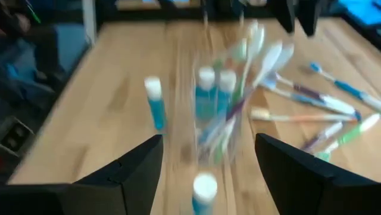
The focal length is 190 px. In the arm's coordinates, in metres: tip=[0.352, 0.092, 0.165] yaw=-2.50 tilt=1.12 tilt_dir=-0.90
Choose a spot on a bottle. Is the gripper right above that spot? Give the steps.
Bottle: pixel (204, 190)
Going straight down, the gripper lands at: (212, 193)
Gap right in the image ≈ -0.007 m
Gap up in the image ≈ 0.003 m
Image right, in the arm's axes = (cos(yaw), sin(yaw)) = (cos(-2.50), sin(-2.50)) = (-0.801, -0.598)
Image up, in the arm's axes = (-sin(yaw), cos(yaw)) = (0.598, -0.801)
Move = gap right × image right + gap up × image up = -0.007 × (-0.801, -0.598) + 0.003 × (0.598, -0.801) = (0.007, 0.002) m
Goal = tip + move = (0.352, 0.092) + (0.007, 0.002) = (0.359, 0.094) m
Length of the move = √(0.007² + 0.002²) = 0.007 m
Lined up (within 0.02 m)? 0.007 < 0.02, so yes
